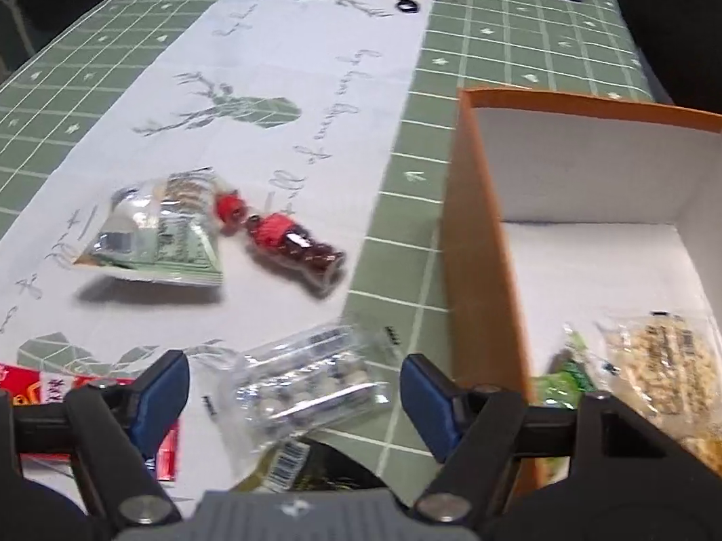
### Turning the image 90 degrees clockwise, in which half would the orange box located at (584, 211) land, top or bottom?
bottom

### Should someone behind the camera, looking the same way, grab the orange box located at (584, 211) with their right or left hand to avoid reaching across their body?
right

